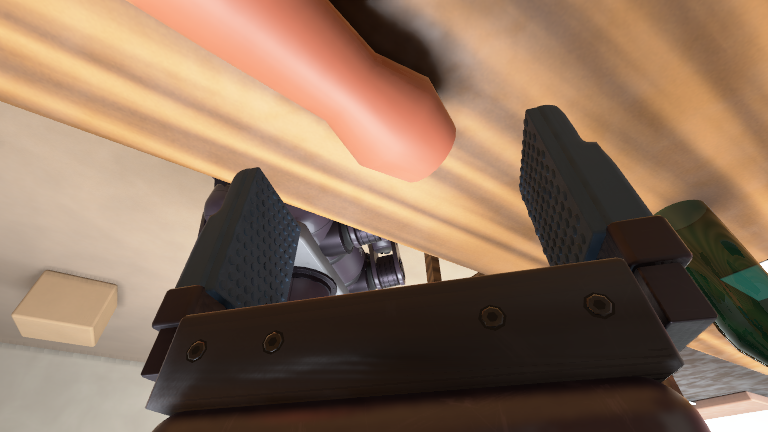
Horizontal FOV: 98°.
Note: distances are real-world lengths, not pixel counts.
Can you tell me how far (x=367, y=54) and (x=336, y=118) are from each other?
0.04 m

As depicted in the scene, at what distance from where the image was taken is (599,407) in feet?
0.16

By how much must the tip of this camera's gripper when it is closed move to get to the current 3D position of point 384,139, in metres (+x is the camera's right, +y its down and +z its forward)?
(-0.004, -0.035, 0.088)

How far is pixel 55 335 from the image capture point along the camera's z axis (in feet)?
6.16

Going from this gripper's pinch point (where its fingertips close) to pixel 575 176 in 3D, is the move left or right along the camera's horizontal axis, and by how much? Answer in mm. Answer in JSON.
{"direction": "right", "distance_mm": 45}

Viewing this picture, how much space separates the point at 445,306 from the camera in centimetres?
6.4

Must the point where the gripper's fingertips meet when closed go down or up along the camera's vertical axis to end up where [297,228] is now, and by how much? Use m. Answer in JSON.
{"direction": "down", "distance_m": 0.020}

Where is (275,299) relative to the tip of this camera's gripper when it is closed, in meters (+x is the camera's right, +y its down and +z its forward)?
(-0.043, 0.044, -0.011)

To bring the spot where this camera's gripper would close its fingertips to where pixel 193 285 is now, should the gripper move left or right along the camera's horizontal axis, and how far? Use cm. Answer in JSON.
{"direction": "left", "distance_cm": 5.6}

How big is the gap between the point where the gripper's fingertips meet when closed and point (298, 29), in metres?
0.11

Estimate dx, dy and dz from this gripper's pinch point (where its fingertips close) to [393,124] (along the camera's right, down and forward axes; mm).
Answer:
(2, -44, 83)

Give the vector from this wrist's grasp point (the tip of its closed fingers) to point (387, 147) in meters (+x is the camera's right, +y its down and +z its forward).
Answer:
(-0.002, -0.031, 0.091)

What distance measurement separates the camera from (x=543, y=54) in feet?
0.83

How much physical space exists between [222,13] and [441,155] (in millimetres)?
153

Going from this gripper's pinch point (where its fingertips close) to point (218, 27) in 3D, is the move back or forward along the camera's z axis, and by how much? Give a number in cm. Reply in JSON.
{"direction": "forward", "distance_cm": 3.8}

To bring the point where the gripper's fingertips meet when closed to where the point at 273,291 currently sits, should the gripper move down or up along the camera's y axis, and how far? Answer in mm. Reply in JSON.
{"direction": "down", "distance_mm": 42}

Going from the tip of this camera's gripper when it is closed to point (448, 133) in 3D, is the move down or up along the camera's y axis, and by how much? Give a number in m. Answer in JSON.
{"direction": "up", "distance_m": 0.044}

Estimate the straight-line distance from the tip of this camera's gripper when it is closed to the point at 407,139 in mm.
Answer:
95

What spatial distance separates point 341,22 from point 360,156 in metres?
0.08

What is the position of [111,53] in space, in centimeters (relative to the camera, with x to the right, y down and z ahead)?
(-20.3, -12.1, 24.9)
